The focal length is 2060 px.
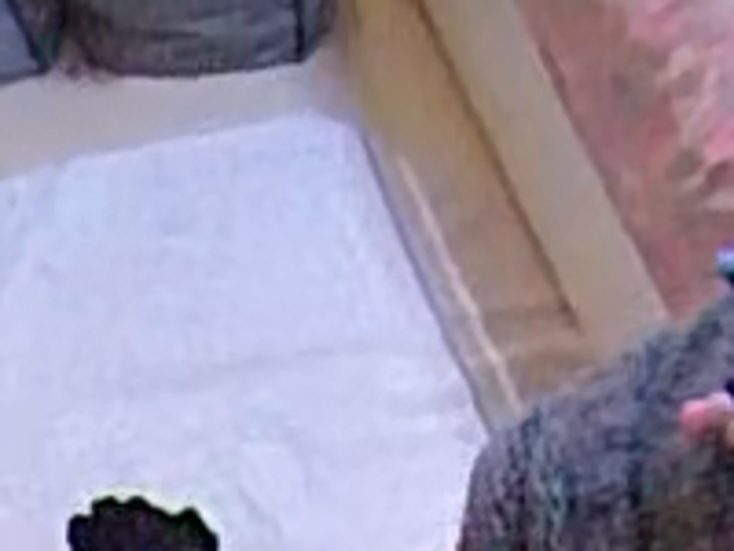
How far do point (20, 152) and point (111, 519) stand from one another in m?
0.603

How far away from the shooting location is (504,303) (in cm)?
207.4

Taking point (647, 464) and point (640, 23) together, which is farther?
point (640, 23)

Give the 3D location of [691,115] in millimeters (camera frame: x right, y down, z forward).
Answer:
(242, -119, 1553)

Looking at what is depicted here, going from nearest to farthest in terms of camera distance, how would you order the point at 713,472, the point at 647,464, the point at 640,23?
the point at 713,472 < the point at 647,464 < the point at 640,23

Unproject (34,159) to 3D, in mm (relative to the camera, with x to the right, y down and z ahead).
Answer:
(-364, -127, 2258)

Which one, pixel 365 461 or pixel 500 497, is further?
pixel 365 461

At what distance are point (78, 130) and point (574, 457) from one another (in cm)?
195.3

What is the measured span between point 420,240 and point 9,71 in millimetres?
595

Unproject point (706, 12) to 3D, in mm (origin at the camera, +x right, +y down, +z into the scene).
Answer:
(266, -205, 1636)

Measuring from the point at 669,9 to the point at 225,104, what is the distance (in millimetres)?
689

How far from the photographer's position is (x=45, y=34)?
2.390 m

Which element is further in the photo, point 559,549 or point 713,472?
point 559,549

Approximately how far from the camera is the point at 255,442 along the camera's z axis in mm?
1909

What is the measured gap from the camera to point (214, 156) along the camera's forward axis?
2.136 m

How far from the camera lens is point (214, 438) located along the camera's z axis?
1907 mm

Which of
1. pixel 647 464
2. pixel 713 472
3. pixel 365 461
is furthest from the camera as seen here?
pixel 365 461

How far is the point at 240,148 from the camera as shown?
212.5 cm

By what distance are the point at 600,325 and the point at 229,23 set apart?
0.661 meters

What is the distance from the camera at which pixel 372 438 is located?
6.267ft

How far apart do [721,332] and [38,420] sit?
5.062ft

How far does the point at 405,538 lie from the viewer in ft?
6.027

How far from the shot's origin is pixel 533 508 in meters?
0.398
